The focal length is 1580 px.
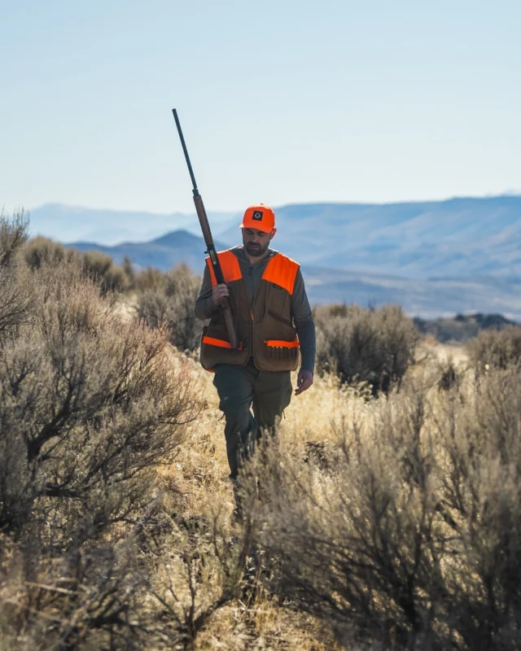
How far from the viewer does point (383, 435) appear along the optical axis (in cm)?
723

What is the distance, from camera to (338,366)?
2406cm

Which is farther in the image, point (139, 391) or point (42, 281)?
point (42, 281)

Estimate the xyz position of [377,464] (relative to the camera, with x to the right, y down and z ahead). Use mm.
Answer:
(502, 596, 6773)

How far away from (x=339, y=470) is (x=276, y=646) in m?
1.00

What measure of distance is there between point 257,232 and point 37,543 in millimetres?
4119

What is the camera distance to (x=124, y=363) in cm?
1084

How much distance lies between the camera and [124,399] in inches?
403

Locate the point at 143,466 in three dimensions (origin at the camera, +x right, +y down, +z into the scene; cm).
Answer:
(-64, 78, 869)

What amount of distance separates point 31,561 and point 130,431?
7.79 feet

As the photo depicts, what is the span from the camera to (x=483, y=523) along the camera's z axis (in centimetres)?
643

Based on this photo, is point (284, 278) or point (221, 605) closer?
point (221, 605)

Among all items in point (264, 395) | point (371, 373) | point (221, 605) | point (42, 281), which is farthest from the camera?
point (371, 373)

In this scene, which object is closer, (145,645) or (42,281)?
(145,645)

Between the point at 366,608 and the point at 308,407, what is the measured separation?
30.2 ft

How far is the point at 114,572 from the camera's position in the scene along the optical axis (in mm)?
6852

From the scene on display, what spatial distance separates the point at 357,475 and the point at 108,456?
78.9 inches

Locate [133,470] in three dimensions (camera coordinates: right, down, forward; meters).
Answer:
(-0.69, 0.80, 8.64)

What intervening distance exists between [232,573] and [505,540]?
1.91 m

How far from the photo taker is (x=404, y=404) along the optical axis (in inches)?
292

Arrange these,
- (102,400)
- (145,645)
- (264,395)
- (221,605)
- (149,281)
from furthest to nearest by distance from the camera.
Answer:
(149,281) > (264,395) > (102,400) > (221,605) > (145,645)

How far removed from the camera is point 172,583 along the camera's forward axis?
26.4ft

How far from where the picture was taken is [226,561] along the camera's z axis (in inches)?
320
